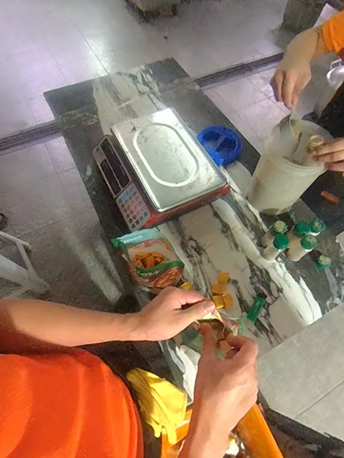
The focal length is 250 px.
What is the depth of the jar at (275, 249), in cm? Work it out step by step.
Endpoints: (286, 236), (264, 259)
True span ~ 8.5 cm
Apparent span = sqrt((286 - 264)**2 + (259 - 236)**2) = 32 px
Depth = focal length * true span / apparent span = 250 * 8.5 / 32 = 66.4 cm
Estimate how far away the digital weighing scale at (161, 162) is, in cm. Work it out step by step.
Endpoints: (134, 118), (182, 214)
True span ~ 32.9 cm
Apparent span = sqrt((182 - 134)**2 + (214 - 118)**2) = 107 px
Depth = focal length * true span / apparent span = 250 * 32.9 / 107 = 76.9 cm
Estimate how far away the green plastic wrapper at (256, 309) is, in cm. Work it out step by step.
Endpoints: (262, 296), (249, 320)
True span ~ 6.9 cm
Apparent span = sqrt((262 - 249)**2 + (320 - 296)**2) = 27 px
Depth = focal length * true span / apparent span = 250 * 6.9 / 27 = 63.9 cm
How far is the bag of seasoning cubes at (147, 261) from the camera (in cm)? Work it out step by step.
Endpoints: (133, 231), (169, 286)
True span ~ 14.8 cm
Apparent span = sqrt((169 - 133)**2 + (286 - 231)**2) = 66 px
Depth = focal length * true span / apparent span = 250 * 14.8 / 66 = 56.1 cm
